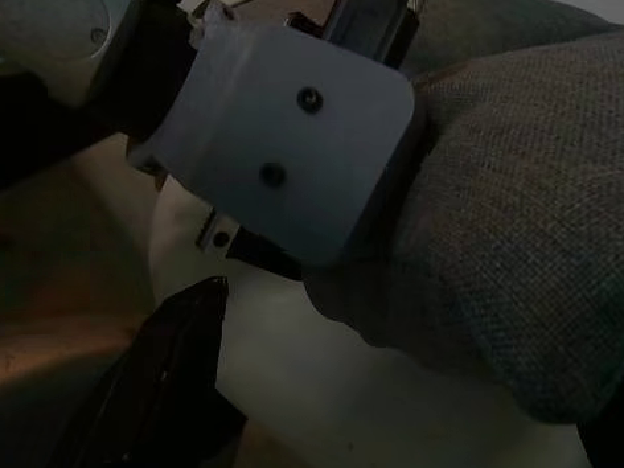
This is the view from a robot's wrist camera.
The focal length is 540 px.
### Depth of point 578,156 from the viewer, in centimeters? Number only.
7.9

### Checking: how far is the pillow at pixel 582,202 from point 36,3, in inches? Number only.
5.2

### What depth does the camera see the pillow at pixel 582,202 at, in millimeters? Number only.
72

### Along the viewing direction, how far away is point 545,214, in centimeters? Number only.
7.2

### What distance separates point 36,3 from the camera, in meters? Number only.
0.133

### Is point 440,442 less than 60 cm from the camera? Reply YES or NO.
YES.

